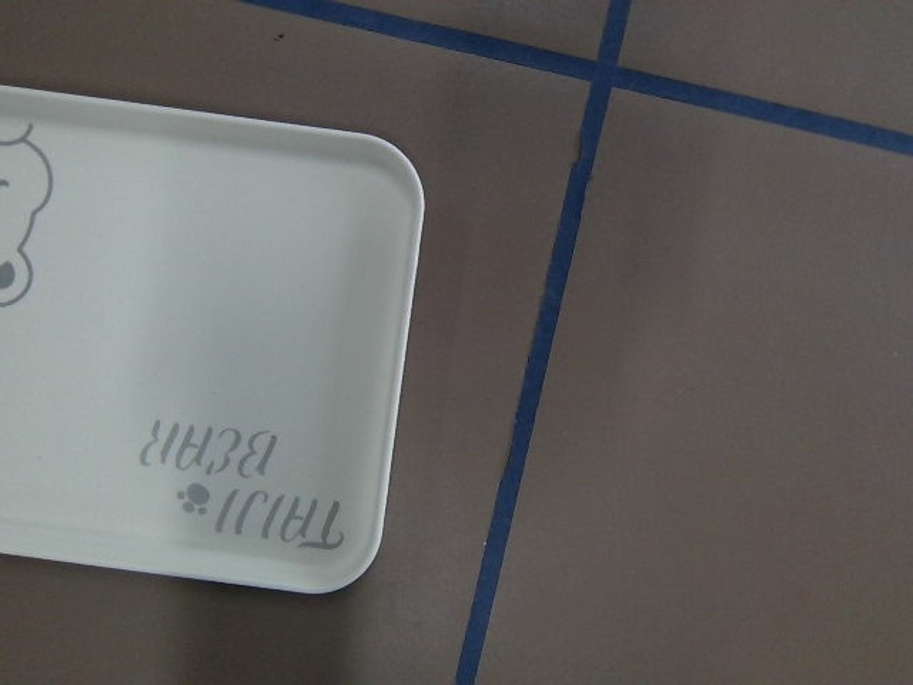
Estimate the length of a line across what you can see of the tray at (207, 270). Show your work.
Actual size ≈ 22.7 cm
Opposite edges: (157, 573), (216, 116)
Apparent size = sqrt((216 - 157)^2 + (573 - 116)^2) = 461 px
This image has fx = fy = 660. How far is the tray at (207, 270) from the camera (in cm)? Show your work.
Depth = focal length * actual size / apparent size = 660 * 22.7 / 461 = 32.5 cm
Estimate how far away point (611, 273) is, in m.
0.330
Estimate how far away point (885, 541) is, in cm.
33.9
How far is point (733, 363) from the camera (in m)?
0.334
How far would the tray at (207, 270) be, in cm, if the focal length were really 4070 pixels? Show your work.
Depth = focal length * actual size / apparent size = 4070 * 22.7 / 461 = 200.4 cm
